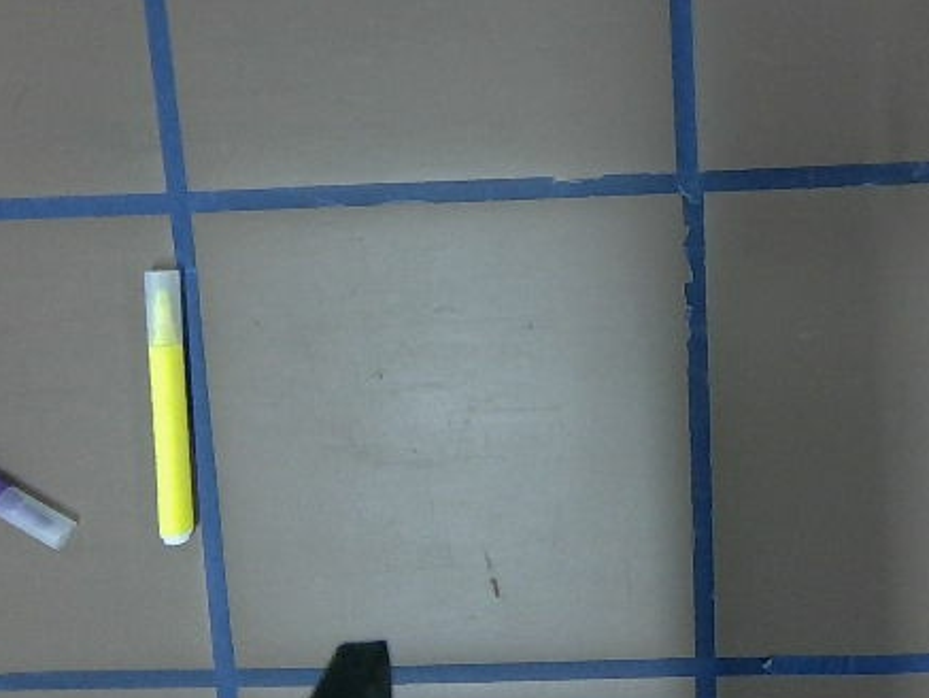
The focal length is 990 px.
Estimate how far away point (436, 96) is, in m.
0.454
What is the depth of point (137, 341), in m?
0.472
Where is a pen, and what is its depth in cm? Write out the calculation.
Pixel: (162, 284)
Edges: (161, 270), (177, 542)
Apparent span = sqrt((177 - 161)^2 + (542 - 270)^2) = 272 px
Real span: about 13.1 cm
Distance = focal length * real span / apparent span = 990 * 13.1 / 272 = 47.7 cm
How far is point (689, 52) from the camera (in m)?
0.449
